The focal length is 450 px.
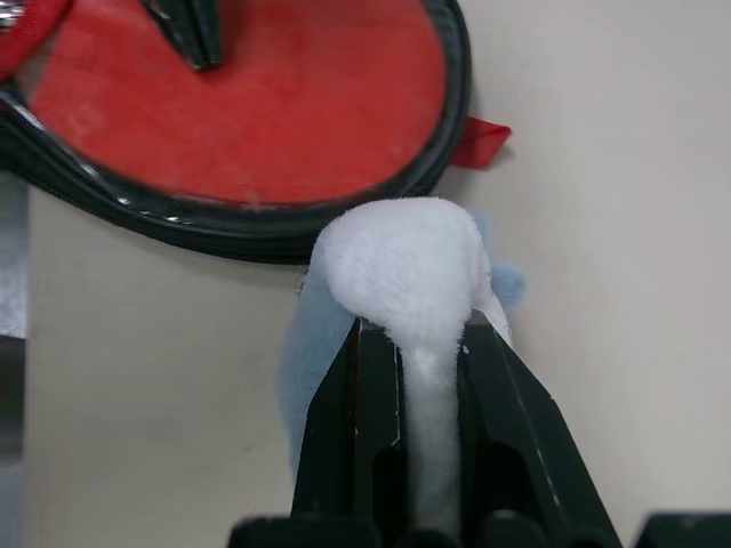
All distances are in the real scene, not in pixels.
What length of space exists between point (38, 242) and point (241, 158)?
7.4cm

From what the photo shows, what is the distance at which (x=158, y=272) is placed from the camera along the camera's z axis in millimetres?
157

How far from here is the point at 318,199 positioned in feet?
0.51

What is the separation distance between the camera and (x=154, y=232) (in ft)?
0.49

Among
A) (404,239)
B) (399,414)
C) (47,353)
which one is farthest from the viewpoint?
(47,353)

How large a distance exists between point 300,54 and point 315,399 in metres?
0.14

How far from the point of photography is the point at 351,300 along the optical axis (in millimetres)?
82

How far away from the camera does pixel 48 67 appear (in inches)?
6.01

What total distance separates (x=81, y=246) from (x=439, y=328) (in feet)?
0.44

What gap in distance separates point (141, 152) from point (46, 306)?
60mm

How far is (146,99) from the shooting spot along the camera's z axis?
155mm

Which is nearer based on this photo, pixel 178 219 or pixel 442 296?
pixel 442 296

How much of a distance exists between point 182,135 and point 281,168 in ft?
0.12

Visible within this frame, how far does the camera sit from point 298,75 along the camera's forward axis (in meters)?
0.17

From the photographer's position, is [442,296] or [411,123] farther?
[411,123]

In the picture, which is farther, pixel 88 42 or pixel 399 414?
pixel 88 42

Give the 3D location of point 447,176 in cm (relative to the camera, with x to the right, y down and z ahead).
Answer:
(3.7, -4.1, 19.0)

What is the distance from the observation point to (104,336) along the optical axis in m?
0.15

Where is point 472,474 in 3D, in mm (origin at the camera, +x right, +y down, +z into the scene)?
(16, 28, 63)

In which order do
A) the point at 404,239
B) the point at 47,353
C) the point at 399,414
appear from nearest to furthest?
1. the point at 399,414
2. the point at 404,239
3. the point at 47,353

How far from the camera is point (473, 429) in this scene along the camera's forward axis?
6.4cm

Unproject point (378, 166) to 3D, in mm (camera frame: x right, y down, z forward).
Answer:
(7, -39, 164)
